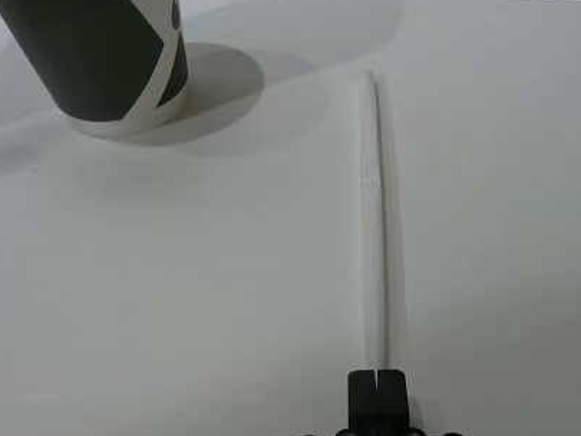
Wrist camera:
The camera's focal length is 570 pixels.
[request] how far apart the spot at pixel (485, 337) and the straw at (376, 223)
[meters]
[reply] 0.066
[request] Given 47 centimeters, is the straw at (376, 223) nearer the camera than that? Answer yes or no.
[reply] yes
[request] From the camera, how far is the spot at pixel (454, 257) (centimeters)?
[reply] 21.4
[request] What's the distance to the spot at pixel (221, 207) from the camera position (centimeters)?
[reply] 24.4
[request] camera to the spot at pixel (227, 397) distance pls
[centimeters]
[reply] 18.1
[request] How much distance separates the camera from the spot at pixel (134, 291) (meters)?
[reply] 0.216
